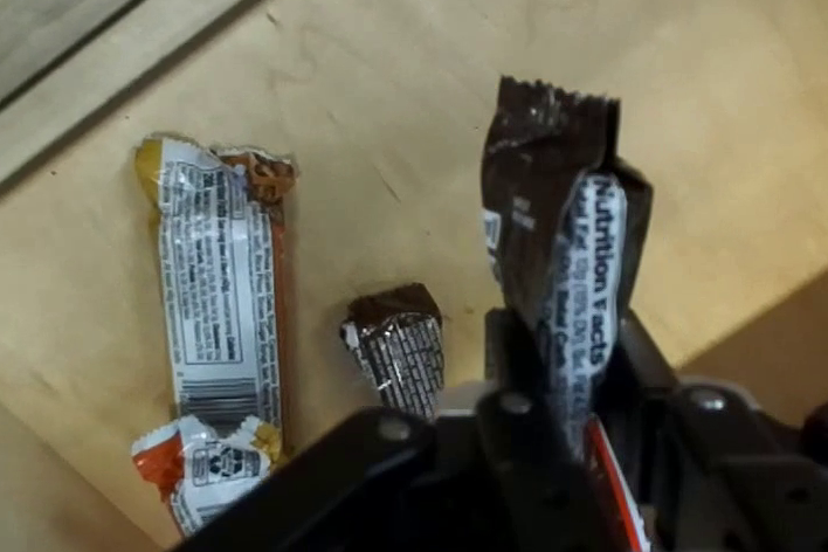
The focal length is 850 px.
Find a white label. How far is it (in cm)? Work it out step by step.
Location: (216, 223)
Edge pixels: (163, 286), (274, 279)
Size in pixels = sqrt((274 - 163)^2 + (286 - 279)^2) = 111 px
Physical size ≈ 3.6 cm
Distance = focal length * physical size / size in pixels = 850 * 3.6 / 111 = 27.6 cm
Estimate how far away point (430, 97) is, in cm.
28.9
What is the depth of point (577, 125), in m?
0.137
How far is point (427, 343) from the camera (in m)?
0.299
